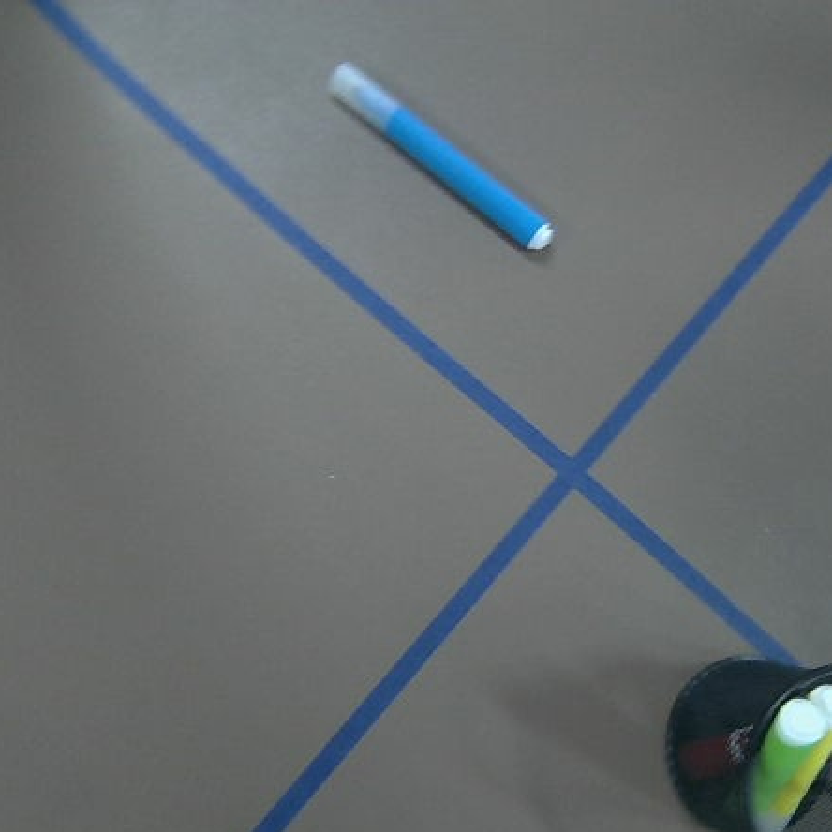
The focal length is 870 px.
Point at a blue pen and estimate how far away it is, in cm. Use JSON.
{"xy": [351, 85], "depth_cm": 44.5}
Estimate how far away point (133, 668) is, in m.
0.41
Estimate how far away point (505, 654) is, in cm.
41.9
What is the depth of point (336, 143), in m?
0.44
